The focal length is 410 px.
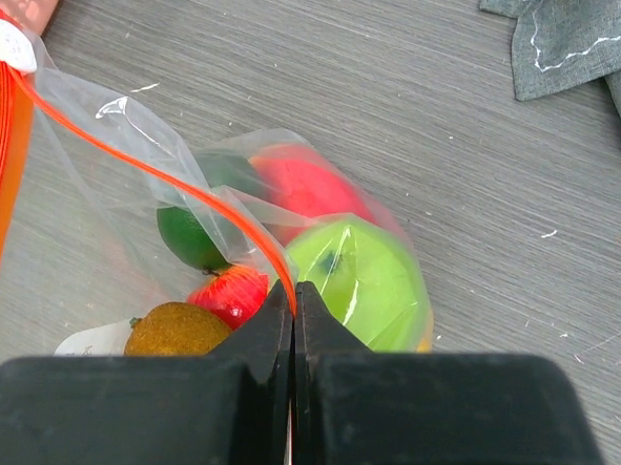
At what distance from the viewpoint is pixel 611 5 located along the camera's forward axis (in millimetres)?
295

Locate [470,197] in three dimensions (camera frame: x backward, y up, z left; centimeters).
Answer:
(-31.3, 2.6, -12.0)

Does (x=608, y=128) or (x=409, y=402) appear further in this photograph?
(x=608, y=128)

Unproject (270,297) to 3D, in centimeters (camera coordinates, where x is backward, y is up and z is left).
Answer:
(-12.3, -2.0, 1.2)

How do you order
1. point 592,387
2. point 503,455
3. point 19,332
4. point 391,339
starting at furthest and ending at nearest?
point 19,332, point 592,387, point 391,339, point 503,455

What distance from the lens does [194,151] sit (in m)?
0.328

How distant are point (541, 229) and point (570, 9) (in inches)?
6.85

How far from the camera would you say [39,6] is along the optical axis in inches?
13.46

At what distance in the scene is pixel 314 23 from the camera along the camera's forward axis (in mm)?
349

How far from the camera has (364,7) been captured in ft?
1.148

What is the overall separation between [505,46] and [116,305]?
0.370m

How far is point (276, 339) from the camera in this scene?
0.295 feet

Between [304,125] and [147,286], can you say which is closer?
[147,286]

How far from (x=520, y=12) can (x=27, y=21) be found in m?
0.405

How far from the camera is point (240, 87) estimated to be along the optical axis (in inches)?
13.40

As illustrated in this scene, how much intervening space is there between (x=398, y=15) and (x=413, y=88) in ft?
0.224

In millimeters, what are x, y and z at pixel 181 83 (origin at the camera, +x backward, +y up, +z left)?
(-344, 125, 108)

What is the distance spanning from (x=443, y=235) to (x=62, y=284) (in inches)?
11.59

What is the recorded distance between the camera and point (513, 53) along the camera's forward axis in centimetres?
33.2

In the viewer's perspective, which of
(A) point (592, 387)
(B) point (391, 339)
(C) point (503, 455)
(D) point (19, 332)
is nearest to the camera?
(C) point (503, 455)

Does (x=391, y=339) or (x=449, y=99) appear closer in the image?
(x=391, y=339)

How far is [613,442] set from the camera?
275 mm

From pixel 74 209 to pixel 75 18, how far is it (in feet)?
0.581
